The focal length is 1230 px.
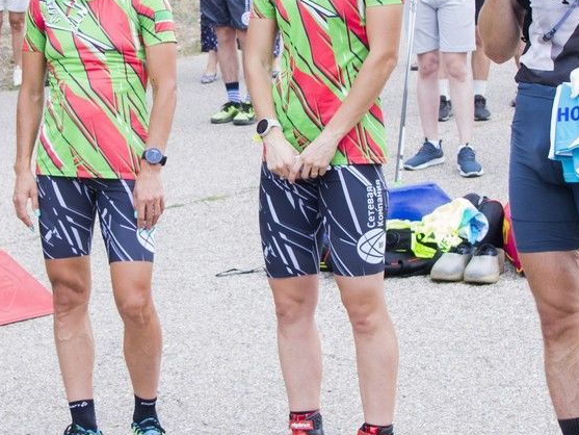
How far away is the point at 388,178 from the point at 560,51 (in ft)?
15.4

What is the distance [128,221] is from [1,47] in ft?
33.8

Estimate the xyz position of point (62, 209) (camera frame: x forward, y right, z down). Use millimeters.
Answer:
(4112, -763, -24)

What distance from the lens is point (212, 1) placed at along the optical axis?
10.2 m

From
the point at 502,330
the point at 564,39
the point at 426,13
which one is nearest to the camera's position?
the point at 564,39

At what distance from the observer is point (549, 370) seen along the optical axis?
3860 mm

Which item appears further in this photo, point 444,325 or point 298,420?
point 444,325

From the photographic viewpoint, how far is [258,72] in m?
4.14

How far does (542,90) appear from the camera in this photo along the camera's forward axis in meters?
3.67

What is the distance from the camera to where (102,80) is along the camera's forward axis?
4.12 metres

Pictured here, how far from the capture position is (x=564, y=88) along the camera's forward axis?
3.56m

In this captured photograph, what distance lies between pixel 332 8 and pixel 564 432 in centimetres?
147

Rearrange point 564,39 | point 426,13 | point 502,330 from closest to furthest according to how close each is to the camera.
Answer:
point 564,39 → point 502,330 → point 426,13

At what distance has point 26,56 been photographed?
423 centimetres

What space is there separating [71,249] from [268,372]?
1.34m

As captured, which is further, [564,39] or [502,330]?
[502,330]

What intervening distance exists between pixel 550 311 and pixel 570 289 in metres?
0.10

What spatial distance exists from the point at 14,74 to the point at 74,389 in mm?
8746

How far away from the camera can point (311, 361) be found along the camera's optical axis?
163 inches

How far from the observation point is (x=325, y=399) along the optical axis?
4854 millimetres

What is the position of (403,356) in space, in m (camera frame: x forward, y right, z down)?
(5.33, 0.48, 0.58)

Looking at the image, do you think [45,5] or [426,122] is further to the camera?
[426,122]

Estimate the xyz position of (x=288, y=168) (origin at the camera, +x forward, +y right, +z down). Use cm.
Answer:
(392, 0, -16)
